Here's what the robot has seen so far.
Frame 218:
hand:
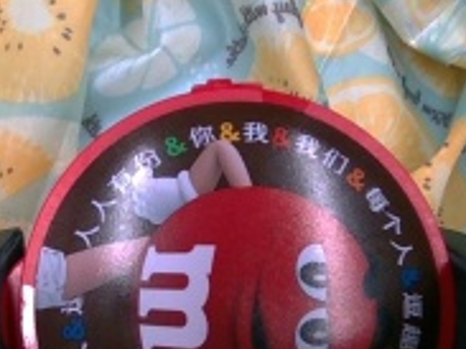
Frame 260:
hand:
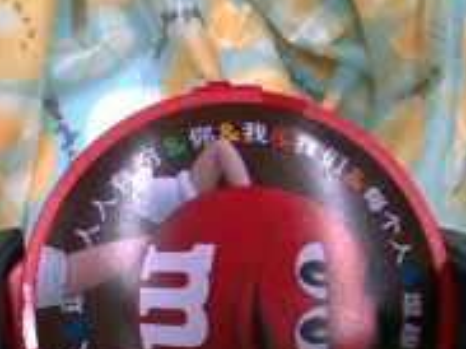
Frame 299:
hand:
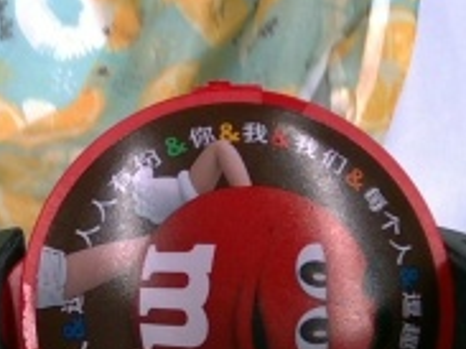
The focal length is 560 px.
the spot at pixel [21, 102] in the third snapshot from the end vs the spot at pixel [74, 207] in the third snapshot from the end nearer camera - the spot at pixel [74, 207] in the third snapshot from the end
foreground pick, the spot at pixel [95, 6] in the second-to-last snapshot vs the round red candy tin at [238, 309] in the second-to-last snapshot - the round red candy tin at [238, 309] in the second-to-last snapshot
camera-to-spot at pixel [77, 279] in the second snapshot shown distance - 7.6cm
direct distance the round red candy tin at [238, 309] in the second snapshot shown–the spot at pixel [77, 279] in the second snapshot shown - 2.3cm
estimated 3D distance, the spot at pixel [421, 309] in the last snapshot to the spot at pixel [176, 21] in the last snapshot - 18.4cm
